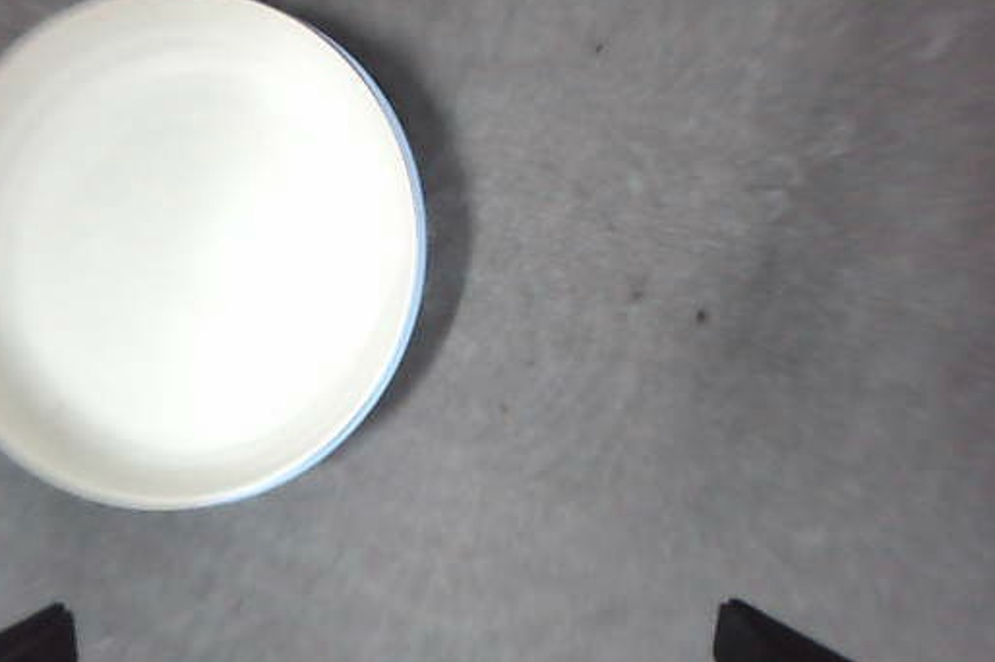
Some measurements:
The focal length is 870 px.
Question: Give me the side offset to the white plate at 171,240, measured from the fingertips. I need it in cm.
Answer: left: 9.3

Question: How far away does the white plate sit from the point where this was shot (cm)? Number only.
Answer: 36.3

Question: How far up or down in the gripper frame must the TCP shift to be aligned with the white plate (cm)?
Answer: up: 1.1

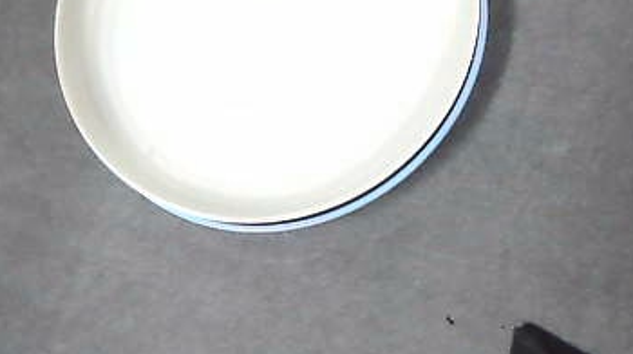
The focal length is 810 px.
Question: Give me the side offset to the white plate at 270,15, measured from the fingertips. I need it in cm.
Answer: right: 3.0

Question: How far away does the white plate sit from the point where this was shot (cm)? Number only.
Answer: 41.3

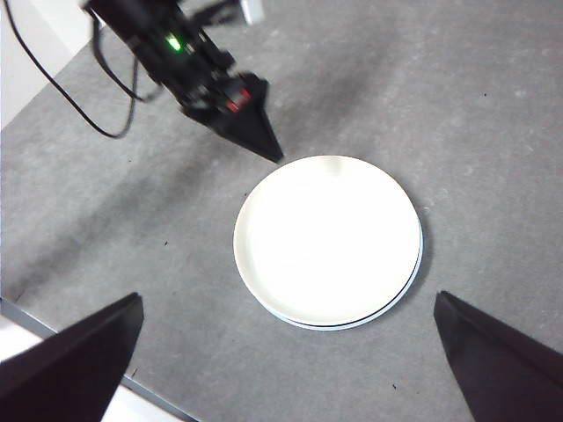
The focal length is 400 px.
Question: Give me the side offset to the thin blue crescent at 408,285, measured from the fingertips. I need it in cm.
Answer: right: 12.0

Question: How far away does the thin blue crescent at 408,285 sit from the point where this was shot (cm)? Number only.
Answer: 40.0

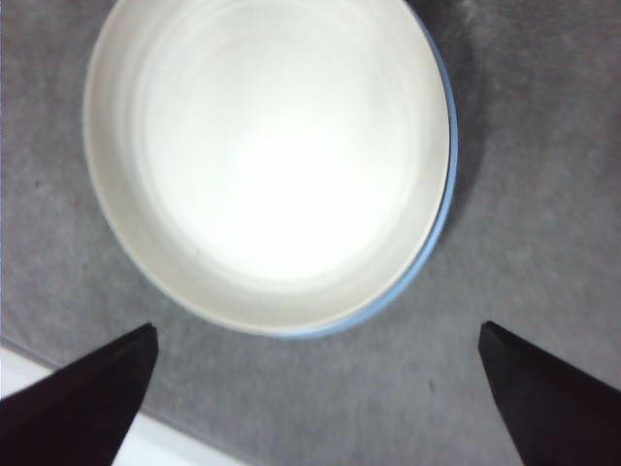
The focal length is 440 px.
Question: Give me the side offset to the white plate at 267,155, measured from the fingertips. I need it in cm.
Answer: left: 3.1

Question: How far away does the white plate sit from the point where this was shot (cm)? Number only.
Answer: 25.8

